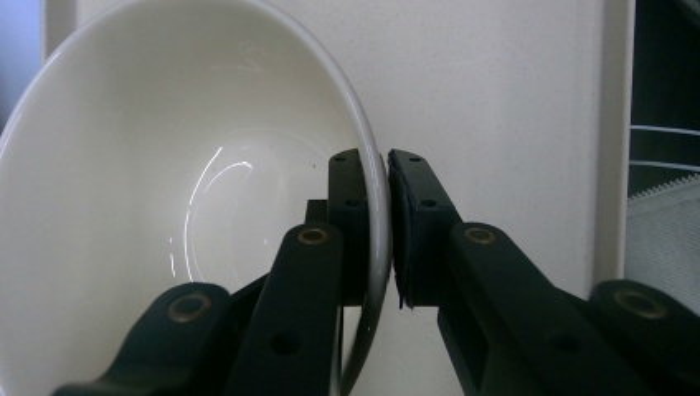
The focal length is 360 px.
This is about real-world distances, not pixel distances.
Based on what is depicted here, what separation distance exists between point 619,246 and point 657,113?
6.9cm

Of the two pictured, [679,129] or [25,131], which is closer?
[25,131]

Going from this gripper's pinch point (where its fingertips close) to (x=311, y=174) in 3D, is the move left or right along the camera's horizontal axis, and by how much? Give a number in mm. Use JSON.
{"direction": "left", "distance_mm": 22}

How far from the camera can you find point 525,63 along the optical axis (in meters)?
0.170

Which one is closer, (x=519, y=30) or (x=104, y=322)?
(x=104, y=322)

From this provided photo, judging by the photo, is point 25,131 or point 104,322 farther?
point 104,322

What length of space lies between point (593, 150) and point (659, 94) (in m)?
0.043

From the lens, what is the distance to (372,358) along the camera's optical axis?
0.176 meters

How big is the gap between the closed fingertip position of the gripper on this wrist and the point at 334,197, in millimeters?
22

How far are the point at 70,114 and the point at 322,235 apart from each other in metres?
0.114

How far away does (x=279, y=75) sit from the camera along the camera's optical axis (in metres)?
0.131

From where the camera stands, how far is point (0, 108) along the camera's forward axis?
0.177 metres

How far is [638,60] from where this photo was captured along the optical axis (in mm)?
172

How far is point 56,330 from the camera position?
12.8 cm

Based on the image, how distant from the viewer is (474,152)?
17.2 cm

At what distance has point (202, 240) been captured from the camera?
16.8 centimetres

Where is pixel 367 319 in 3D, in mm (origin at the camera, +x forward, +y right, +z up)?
(80, 4, -27)

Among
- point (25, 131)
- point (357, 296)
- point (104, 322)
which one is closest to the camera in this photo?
point (357, 296)

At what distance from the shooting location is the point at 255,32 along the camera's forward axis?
0.111 m

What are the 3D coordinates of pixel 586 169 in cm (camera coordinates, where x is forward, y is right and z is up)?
(17.0, 11.3, 1.4)

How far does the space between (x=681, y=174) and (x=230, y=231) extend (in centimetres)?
22.2

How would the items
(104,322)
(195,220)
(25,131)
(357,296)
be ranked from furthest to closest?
(195,220)
(104,322)
(25,131)
(357,296)

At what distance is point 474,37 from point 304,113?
9.2 centimetres

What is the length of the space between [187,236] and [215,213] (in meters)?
0.017

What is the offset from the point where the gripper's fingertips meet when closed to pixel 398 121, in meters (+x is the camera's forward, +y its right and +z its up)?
(0.065, 0.019, 0.032)

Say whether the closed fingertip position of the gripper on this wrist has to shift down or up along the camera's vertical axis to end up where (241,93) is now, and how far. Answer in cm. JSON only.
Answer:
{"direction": "up", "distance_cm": 3.8}

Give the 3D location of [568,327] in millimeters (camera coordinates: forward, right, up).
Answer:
(52, 32, -19)
